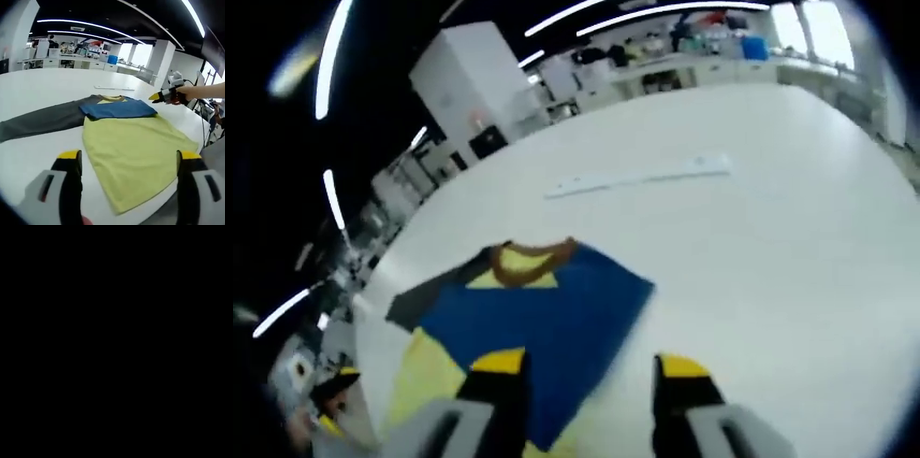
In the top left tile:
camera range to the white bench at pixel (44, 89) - 41 centimeters
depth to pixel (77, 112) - 31 centimeters
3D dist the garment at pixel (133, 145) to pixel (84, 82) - 51 centimeters
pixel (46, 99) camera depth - 34 centimeters
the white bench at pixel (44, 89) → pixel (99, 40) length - 758 centimeters
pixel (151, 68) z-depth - 426 centimeters
